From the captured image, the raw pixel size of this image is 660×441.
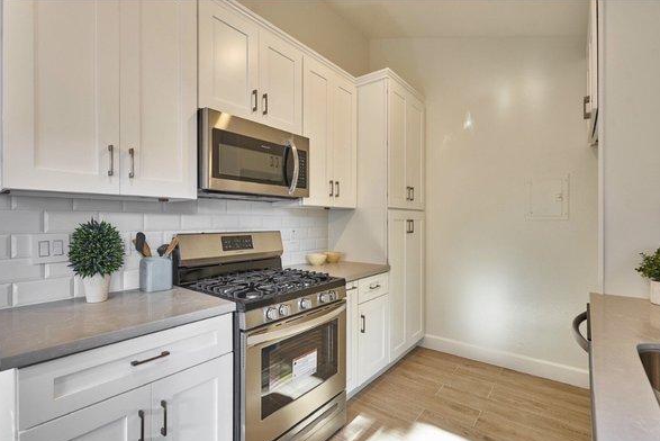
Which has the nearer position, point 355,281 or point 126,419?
point 126,419

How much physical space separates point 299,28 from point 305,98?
2.82ft

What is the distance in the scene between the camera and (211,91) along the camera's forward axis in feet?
5.60

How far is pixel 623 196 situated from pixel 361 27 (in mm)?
2710

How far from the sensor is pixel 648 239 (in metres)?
1.45

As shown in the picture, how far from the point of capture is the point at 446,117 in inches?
123

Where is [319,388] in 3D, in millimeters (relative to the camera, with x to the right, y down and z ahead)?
(-56, 927, 1866)

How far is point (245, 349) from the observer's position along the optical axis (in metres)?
1.44

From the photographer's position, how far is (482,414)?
7.17ft

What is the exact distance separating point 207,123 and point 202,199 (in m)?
0.53

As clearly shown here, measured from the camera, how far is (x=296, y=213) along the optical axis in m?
2.64

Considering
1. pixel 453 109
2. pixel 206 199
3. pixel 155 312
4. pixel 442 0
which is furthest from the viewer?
pixel 453 109

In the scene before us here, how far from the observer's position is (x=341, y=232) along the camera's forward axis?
2.88 metres

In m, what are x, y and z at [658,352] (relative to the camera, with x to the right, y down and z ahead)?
(0.97, 0.39, 1.00)

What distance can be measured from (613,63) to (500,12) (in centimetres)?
132

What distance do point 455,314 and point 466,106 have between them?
189cm

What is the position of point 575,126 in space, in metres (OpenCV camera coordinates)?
(1.86, -0.71, 2.57)

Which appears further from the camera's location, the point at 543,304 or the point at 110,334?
the point at 543,304

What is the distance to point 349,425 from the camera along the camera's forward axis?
2072 mm

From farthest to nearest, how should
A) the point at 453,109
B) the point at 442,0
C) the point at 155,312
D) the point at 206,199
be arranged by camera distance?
the point at 453,109
the point at 442,0
the point at 206,199
the point at 155,312

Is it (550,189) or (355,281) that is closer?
(355,281)

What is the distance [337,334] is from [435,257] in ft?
5.20

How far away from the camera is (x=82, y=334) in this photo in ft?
3.41
